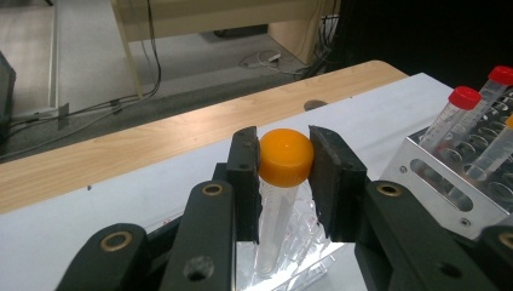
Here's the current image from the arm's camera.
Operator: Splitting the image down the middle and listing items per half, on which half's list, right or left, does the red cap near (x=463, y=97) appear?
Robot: Right
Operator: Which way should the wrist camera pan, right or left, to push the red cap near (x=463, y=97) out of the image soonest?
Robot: Left
